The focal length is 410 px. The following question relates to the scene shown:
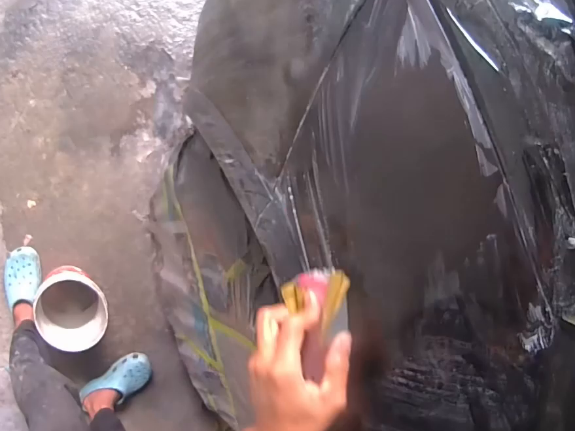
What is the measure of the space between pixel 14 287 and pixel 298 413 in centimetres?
92.6

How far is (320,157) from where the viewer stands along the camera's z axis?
37.1 cm

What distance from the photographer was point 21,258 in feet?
2.949

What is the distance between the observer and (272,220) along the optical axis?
439mm

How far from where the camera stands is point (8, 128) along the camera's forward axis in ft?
2.892

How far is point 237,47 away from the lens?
482 millimetres

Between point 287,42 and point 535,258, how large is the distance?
30.8cm

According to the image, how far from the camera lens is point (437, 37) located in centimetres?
28.4

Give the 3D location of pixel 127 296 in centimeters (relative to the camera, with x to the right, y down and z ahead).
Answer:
(-48.8, 24.6, 114.5)

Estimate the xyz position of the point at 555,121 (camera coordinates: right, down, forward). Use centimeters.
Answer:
(19.2, -6.8, 23.7)

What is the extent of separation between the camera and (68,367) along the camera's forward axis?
37.80 inches

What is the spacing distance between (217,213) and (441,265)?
431 mm

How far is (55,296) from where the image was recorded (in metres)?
0.927

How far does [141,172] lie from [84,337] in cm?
49.2

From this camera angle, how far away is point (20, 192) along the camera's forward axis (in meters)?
0.924

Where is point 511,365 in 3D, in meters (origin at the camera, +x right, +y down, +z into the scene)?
(0.177, 0.118, 0.267)
